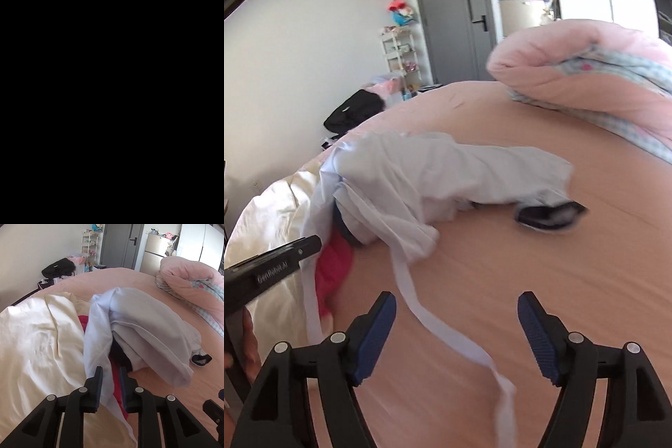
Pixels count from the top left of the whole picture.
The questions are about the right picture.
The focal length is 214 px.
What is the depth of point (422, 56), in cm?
174.9
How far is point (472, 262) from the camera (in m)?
0.227
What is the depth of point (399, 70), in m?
1.570
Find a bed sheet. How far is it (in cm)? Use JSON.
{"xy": [580, 292], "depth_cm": 18.8}
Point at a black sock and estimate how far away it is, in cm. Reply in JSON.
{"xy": [549, 213], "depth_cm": 23.3}
